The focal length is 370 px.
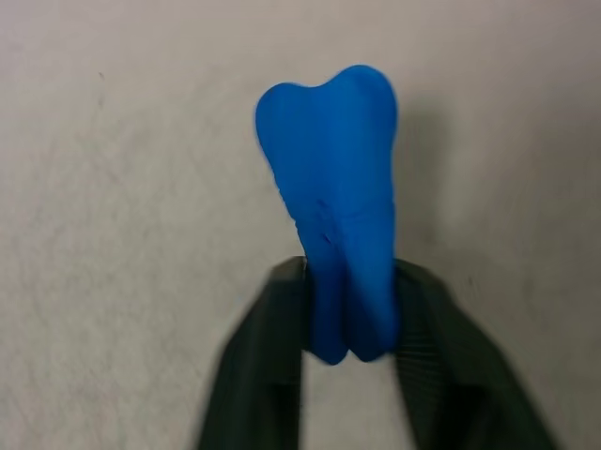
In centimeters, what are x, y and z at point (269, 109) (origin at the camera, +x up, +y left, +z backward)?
(2.9, 0.6, -9.4)

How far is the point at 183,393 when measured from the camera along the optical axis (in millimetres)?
133

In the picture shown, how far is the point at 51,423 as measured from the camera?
0.443ft

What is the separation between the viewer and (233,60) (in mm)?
158

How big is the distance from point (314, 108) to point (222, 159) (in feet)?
0.23

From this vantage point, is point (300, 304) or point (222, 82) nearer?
point (300, 304)

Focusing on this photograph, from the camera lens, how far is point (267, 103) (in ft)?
0.31

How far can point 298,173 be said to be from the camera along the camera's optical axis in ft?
0.29

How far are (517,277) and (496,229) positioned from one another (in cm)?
1.6

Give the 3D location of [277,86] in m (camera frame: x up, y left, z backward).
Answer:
(0.035, 0.005, -0.095)

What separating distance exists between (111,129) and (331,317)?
13.0cm

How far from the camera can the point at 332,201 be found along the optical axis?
8.6 centimetres

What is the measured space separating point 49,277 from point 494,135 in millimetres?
177

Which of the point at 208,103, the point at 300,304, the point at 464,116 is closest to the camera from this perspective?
the point at 300,304

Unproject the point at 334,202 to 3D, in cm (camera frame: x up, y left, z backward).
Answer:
(0.5, -0.9, -8.6)

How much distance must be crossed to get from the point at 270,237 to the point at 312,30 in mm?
89

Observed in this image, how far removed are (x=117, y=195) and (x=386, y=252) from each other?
0.384ft

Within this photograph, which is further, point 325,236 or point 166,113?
point 166,113

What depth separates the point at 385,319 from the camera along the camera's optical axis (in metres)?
0.08

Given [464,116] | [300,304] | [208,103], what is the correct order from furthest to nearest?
[208,103] → [464,116] → [300,304]

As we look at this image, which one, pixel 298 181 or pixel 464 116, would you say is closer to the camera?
pixel 298 181

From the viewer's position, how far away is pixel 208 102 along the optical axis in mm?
156

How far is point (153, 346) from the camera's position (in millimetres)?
138
